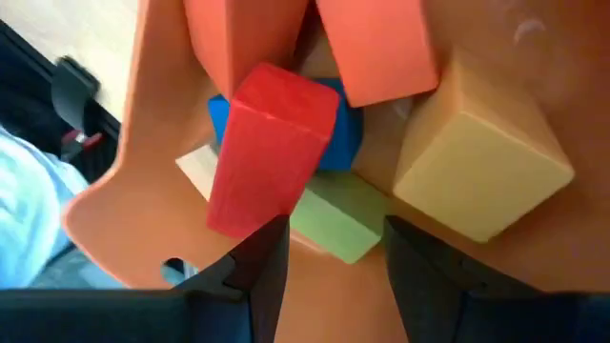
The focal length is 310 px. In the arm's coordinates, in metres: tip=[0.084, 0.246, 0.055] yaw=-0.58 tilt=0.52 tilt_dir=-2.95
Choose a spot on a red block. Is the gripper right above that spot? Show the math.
Red block: at (278, 133)
Where the gripper would land: (372, 142)
Gap right in the image ≈ -0.021 m
Gap up in the image ≈ 0.033 m
Image right, in the arm's axes = (cos(yaw), sin(yaw)) = (cos(-0.58), sin(-0.58)) = (0.836, -0.548)
Image up, in the arm's axes = (-sin(yaw), cos(yaw)) = (0.548, 0.836)
Move = gap right × image right + gap up × image up = -0.021 × (0.836, -0.548) + 0.033 × (0.548, 0.836) = (0.001, 0.039) m
Goal = tip + move = (0.084, 0.246) + (0.001, 0.039) = (0.085, 0.285) m
Length of the move = √(0.001² + 0.039²) = 0.039 m
Lined up (within 0.02 m)? 0.039 ≥ 0.02, so no
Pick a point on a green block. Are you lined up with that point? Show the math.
Green block: at (341, 206)
Where the gripper would land: (372, 142)
Gap right in the image ≈ -0.004 m
Gap up in the image ≈ -0.014 m
Image right, in the arm's axes = (cos(yaw), sin(yaw)) = (cos(-0.58), sin(-0.58)) = (0.836, -0.548)
Image up, in the arm's axes = (-sin(yaw), cos(yaw)) = (0.548, 0.836)
Move = gap right × image right + gap up × image up = -0.004 × (0.836, -0.548) + (-0.014) × (0.548, 0.836) = (-0.011, -0.010) m
Goal = tip + move = (0.084, 0.246) + (-0.011, -0.010) = (0.073, 0.236) m
Length of the move = √((-0.011)² + (-0.010)²) = 0.015 m
Lined up (within 0.02 m)? 0.015 < 0.02, so yes
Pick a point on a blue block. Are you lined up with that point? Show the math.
Blue block: at (344, 146)
Where the gripper would land: (372, 142)
Gap right in the image ≈ -0.007 m
Gap up in the image ≈ 0.014 m
Image right, in the arm's axes = (cos(yaw), sin(yaw)) = (cos(-0.58), sin(-0.58)) = (0.836, -0.548)
Image up, in the arm's axes = (-sin(yaw), cos(yaw)) = (0.548, 0.836)
Move = gap right × image right + gap up × image up = -0.007 × (0.836, -0.548) + 0.014 × (0.548, 0.836) = (0.002, 0.016) m
Goal = tip + move = (0.084, 0.246) + (0.002, 0.016) = (0.086, 0.262) m
Length of the move = √(0.002² + 0.016²) = 0.016 m
Lined up (within 0.02 m)? 0.016 < 0.02, so yes
